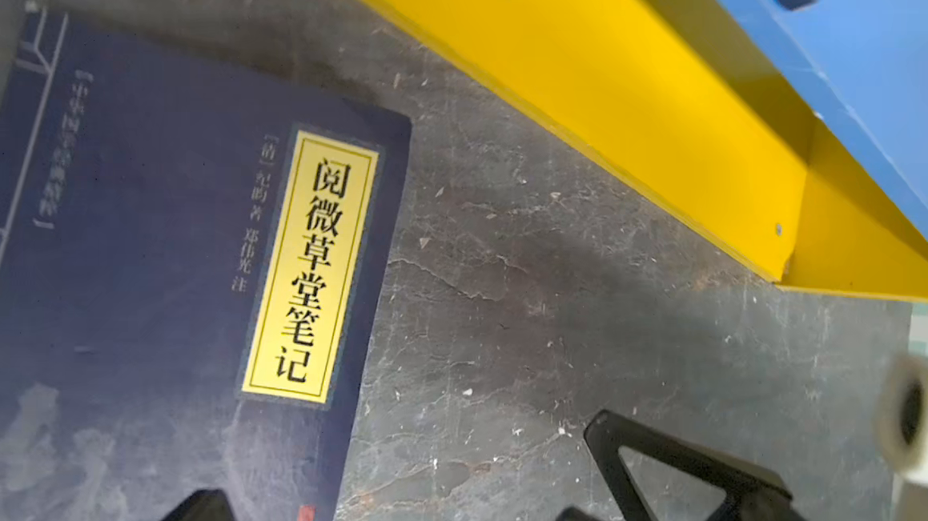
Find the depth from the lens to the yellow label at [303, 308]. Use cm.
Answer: Roughly 21.1 cm from the viewpoint.
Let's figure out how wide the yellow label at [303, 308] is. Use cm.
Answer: I'd put it at 3.2 cm.
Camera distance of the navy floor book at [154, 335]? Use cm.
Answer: Its depth is about 18.9 cm.
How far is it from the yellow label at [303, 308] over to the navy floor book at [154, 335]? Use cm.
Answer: That's roughly 5.1 cm.
